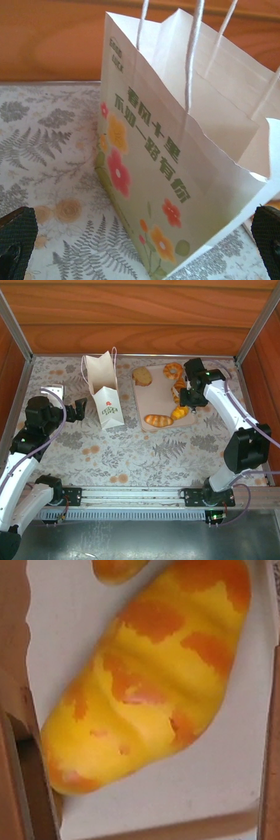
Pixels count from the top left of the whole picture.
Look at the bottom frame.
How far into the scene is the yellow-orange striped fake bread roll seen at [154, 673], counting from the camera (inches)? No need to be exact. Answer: 8 in.
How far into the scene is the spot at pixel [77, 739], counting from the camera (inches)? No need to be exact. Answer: 8 in.
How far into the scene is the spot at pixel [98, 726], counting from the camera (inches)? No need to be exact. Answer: 8 in.
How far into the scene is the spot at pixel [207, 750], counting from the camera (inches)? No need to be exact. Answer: 9 in.
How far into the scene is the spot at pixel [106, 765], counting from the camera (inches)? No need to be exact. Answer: 8 in.
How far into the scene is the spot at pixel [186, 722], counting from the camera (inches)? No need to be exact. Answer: 8 in.
